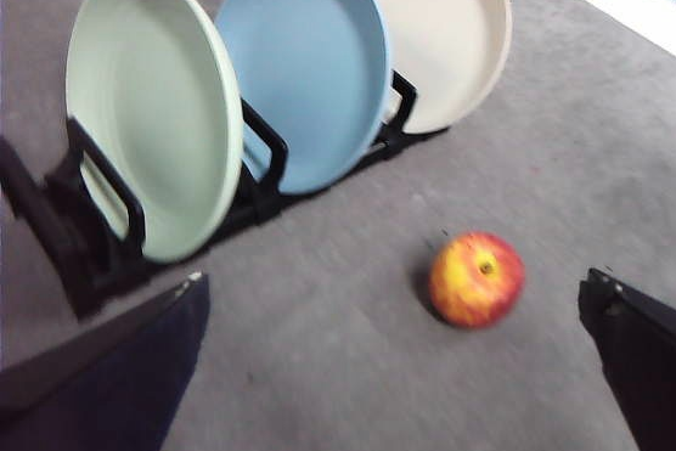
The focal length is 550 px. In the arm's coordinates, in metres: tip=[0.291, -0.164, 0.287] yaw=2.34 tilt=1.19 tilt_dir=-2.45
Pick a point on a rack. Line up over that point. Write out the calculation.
Rack: at (101, 265)
Spot straight below the gripper: below the picture
Offset right in the picture ≈ -0.170 m
Offset up in the picture ≈ 0.175 m
Picture right, in the arm's axes = (cos(yaw), sin(yaw)) = (cos(2.34), sin(2.34)) = (-0.696, 0.718)
Picture up, in the arm's axes = (-sin(yaw), cos(yaw)) = (-0.718, -0.696)
Move = offset right × picture right + offset up × picture up = -0.170 × (-0.696, 0.718) + 0.175 × (-0.718, -0.696) = (-0.007, -0.244) m
Goal = tip + move = (0.291, -0.164) + (-0.007, -0.244) = (0.284, -0.408) m
Distance to move = √((-0.007)² + (-0.244)²) = 0.244 m
Lined up to begin with (within 0.02 m)? 0.244 ≥ 0.02, so no
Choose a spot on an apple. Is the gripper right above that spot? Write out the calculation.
Apple: at (477, 277)
Spot straight below the gripper: below the picture
Offset right in the picture ≈ 0.105 m
Offset up in the picture ≈ 0.176 m
Picture right, in the arm's axes = (cos(yaw), sin(yaw)) = (cos(2.34), sin(2.34)) = (-0.696, 0.718)
Picture up, in the arm's axes = (-sin(yaw), cos(yaw)) = (-0.718, -0.696)
Move = offset right × picture right + offset up × picture up = 0.105 × (-0.696, 0.718) + 0.176 × (-0.718, -0.696) = (-0.199, -0.047) m
Goal = tip + move = (0.291, -0.164) + (-0.199, -0.047) = (0.092, -0.211) m
Distance to move = √((-0.199)² + (-0.047)²) = 0.204 m
Lined up (within 0.02 m)? 0.204 ≥ 0.02, so no
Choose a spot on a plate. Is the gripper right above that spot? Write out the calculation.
Plate: at (152, 92)
Spot straight below the gripper: below the picture
Offset right in the picture ≈ -0.157 m
Offset up in the picture ≈ 0.272 m
Picture right, in the arm's axes = (cos(yaw), sin(yaw)) = (cos(2.34), sin(2.34)) = (-0.696, 0.718)
Picture up, in the arm's axes = (-sin(yaw), cos(yaw)) = (-0.718, -0.696)
Move = offset right × picture right + offset up × picture up = -0.157 × (-0.696, 0.718) + 0.272 × (-0.718, -0.696) = (-0.086, -0.302) m
Goal = tip + move = (0.291, -0.164) + (-0.086, -0.302) = (0.205, -0.466) m
Distance to move = √((-0.086)² + (-0.302)²) = 0.314 m
Lined up (within 0.02 m)? 0.314 ≥ 0.02, so no
